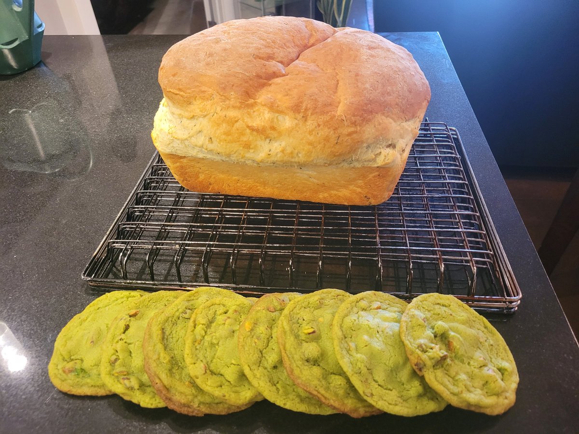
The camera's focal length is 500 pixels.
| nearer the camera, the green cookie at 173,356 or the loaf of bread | The green cookie |
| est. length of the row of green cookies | 32.3 centimetres |
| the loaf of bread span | 23.8 centimetres |
